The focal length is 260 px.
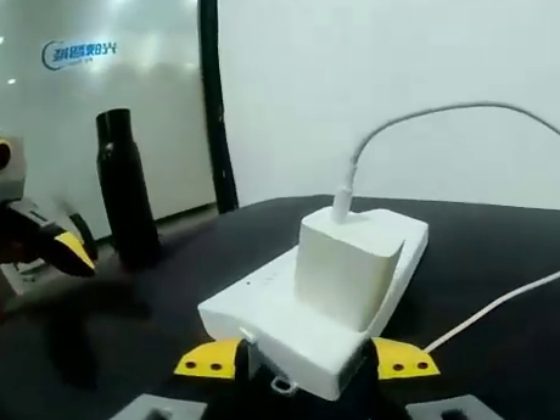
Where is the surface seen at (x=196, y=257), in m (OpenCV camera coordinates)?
(-0.112, 0.062, 0.326)

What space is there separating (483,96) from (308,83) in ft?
1.217

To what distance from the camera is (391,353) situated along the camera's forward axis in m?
0.082

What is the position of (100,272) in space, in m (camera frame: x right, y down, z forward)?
(-0.279, 0.089, 0.316)

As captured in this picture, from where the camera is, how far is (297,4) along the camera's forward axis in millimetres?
477

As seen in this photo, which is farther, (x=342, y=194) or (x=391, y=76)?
(x=391, y=76)

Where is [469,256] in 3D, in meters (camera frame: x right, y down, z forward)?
(0.178, 0.043, 0.193)

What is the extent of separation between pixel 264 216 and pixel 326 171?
0.179m

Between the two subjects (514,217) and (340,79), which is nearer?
(514,217)

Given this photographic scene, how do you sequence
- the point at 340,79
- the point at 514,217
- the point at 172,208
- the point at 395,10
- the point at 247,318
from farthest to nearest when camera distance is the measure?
the point at 172,208 → the point at 340,79 → the point at 395,10 → the point at 514,217 → the point at 247,318

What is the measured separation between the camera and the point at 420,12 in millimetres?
309

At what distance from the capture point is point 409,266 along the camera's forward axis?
171mm

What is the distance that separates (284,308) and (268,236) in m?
0.240

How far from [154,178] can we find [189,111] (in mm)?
235

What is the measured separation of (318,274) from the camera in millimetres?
116

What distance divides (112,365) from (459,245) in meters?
0.332

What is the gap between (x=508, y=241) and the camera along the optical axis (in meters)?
0.195

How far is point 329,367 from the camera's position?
92 mm

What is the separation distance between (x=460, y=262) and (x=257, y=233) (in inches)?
11.21

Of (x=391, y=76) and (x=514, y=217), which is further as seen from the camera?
(x=391, y=76)

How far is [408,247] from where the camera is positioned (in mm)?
186

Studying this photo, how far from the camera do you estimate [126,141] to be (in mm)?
285

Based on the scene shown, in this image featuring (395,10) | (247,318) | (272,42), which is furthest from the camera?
(272,42)
